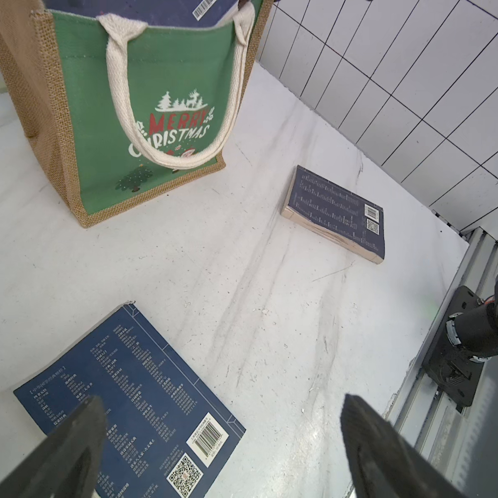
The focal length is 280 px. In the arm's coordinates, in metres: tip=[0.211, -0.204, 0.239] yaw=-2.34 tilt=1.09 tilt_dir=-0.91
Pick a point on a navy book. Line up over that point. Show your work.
Navy book: at (174, 434)
Going straight down, the gripper lands at: (159, 437)
Offset right in the picture ~ 0.014 m
Offset up in the picture ~ 0.003 m
Picture right, in the arm's axes = (cos(yaw), sin(yaw)) = (cos(-2.34), sin(-2.34)) = (-0.696, -0.718)
Picture up, in the arm's axes = (-sin(yaw), cos(yaw)) = (0.718, -0.696)
Move = offset right * picture right + offset up * picture up = 0.014 * (-0.696, -0.718) + 0.003 * (0.718, -0.696) = (-0.008, -0.012) m
Goal = tip + move = (0.211, -0.204) + (-0.008, -0.012) = (0.203, -0.216) m
Distance to move = sqrt((-0.008)**2 + (-0.012)**2) = 0.014 m
Lined up to begin with (within 0.02 m)? 0.014 < 0.02, so yes
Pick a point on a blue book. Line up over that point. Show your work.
Blue book: at (185, 19)
Going straight down, the gripper lands at: (159, 437)
Offset right in the picture ~ -0.030 m (as if seen from straight overhead; perspective puts the point's pixel right of the landing spot)
Offset up in the picture ~ 0.273 m
Picture right, in the arm's axes = (cos(yaw), sin(yaw)) = (cos(-2.34), sin(-2.34)) = (-0.696, -0.718)
Picture up, in the arm's axes = (-sin(yaw), cos(yaw)) = (0.718, -0.696)
Move = offset right * picture right + offset up * picture up = -0.030 * (-0.696, -0.718) + 0.273 * (0.718, -0.696) = (0.217, -0.168) m
Goal = tip + move = (0.211, -0.204) + (0.217, -0.168) = (0.428, -0.372) m
Distance to move = sqrt(0.217**2 + (-0.168)**2) = 0.274 m
Lined up to begin with (within 0.02 m)? 0.274 >= 0.02, so no
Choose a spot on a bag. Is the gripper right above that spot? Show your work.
Bag: at (127, 94)
Going straight down, the gripper lands at: (159, 437)
Offset right in the picture ~ -0.068 m
Offset up in the picture ~ 0.218 m
Picture right, in the arm's axes = (cos(yaw), sin(yaw)) = (cos(-2.34), sin(-2.34)) = (-0.696, -0.718)
Picture up, in the arm's axes = (-sin(yaw), cos(yaw)) = (0.718, -0.696)
Move = offset right * picture right + offset up * picture up = -0.068 * (-0.696, -0.718) + 0.218 * (0.718, -0.696) = (0.204, -0.103) m
Goal = tip + move = (0.211, -0.204) + (0.204, -0.103) = (0.415, -0.307) m
Distance to move = sqrt(0.204**2 + (-0.103)**2) = 0.229 m
Lined up (within 0.02 m)? 0.229 >= 0.02, so no
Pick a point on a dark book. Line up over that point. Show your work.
Dark book: at (321, 206)
Going straight down, the gripper lands at: (159, 437)
Offset right in the picture ~ 0.237 m
Offset up in the picture ~ 0.317 m
Picture right, in the arm's axes = (cos(yaw), sin(yaw)) = (cos(-2.34), sin(-2.34)) = (-0.696, -0.718)
Picture up, in the arm's axes = (-sin(yaw), cos(yaw)) = (0.718, -0.696)
Move = offset right * picture right + offset up * picture up = 0.237 * (-0.696, -0.718) + 0.317 * (0.718, -0.696) = (0.063, -0.391) m
Goal = tip + move = (0.211, -0.204) + (0.063, -0.391) = (0.274, -0.595) m
Distance to move = sqrt(0.063**2 + (-0.391)**2) = 0.396 m
Lined up to begin with (within 0.02 m)? 0.396 >= 0.02, so no
